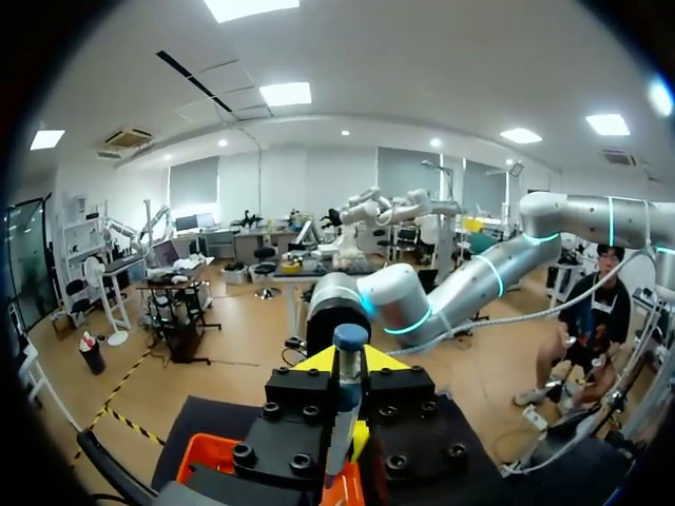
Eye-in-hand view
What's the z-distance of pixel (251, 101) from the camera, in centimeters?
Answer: 214.0 cm.
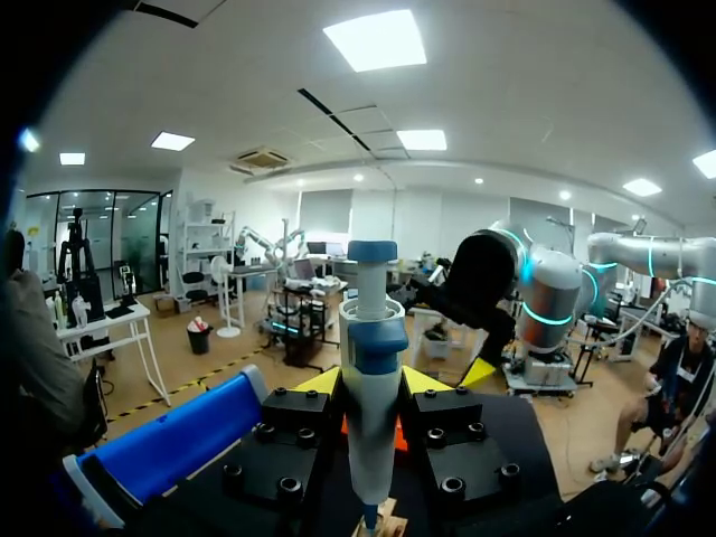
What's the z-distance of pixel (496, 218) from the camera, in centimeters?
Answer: 454.7 cm.
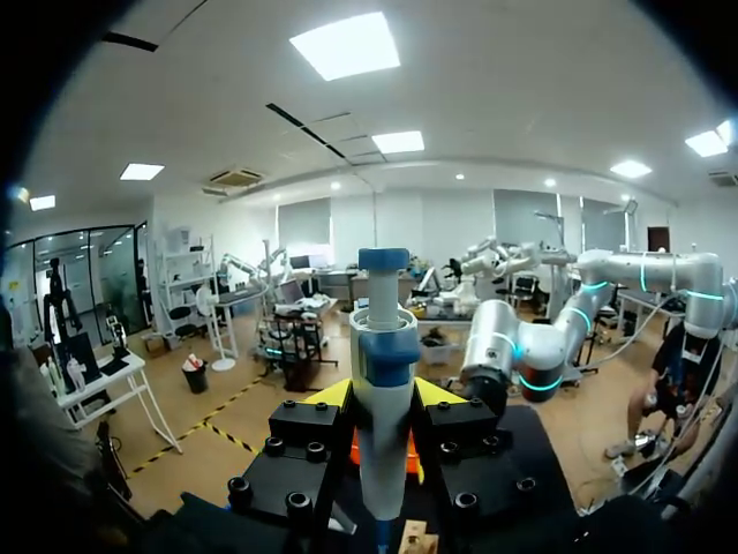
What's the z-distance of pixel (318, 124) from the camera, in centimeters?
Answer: 208.2 cm.
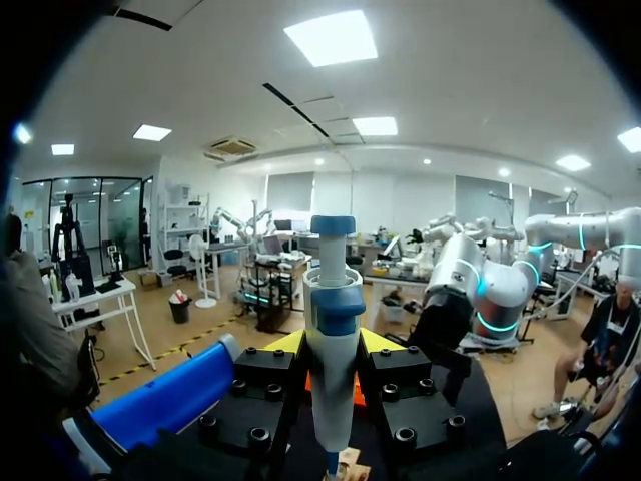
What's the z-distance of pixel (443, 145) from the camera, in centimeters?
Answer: 299.0 cm.
